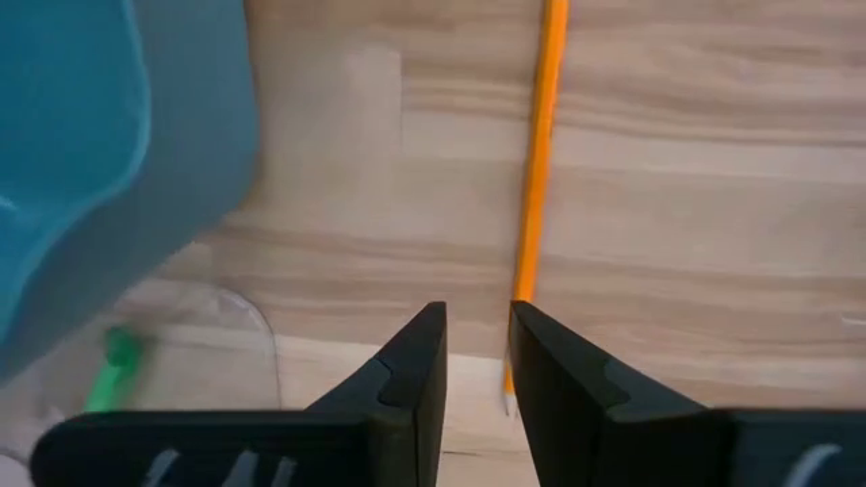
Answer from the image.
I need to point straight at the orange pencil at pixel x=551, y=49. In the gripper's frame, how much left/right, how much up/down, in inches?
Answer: right: 1.1 inches, up: 2.6 inches
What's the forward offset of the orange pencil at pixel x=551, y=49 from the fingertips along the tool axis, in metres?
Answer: about 0.075 metres
